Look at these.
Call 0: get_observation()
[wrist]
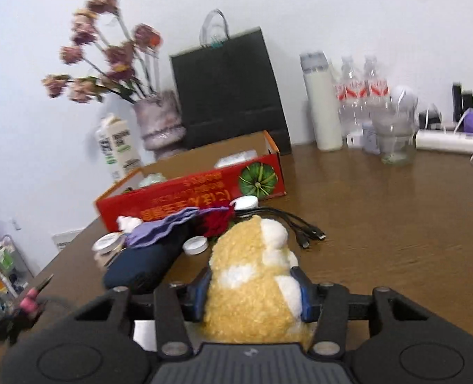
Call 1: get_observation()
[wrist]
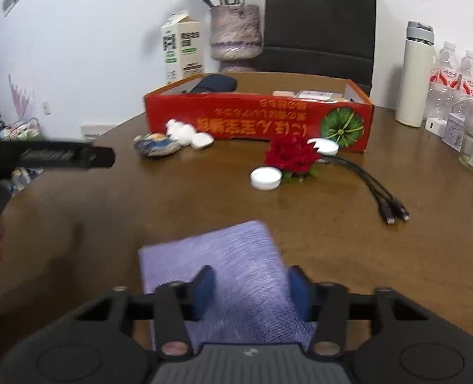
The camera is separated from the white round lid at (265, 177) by 257mm.
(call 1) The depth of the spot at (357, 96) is 359mm.
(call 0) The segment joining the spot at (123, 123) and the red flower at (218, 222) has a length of 467mm.
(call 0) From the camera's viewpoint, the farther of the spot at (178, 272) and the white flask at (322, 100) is the white flask at (322, 100).
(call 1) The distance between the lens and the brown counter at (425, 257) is 167mm.
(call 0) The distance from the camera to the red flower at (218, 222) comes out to 318mm.
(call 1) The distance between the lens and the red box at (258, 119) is 332mm.
